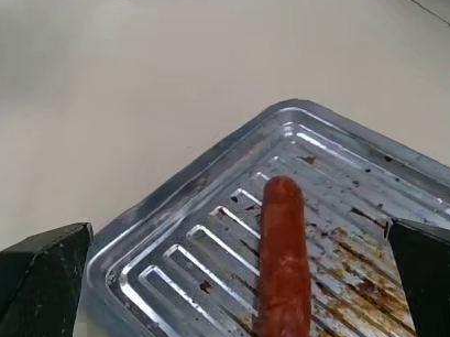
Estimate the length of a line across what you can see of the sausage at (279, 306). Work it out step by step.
Real size ≈ 1.8 cm
Edges: (259, 306), (310, 306)
Size in pixels = 310 - 259 = 51 px
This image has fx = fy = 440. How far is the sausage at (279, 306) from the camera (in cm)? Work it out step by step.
Distance from the camera = focal length × real size / size in pixels = 440 × 1.8 / 51 = 15.5 cm
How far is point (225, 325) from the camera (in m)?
0.152
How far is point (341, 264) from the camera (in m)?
0.165
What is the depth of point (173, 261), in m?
0.171
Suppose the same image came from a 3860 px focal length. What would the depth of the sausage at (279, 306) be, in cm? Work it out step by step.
Distance from the camera = focal length × real size / size in pixels = 3860 × 1.8 / 51 = 136.2 cm
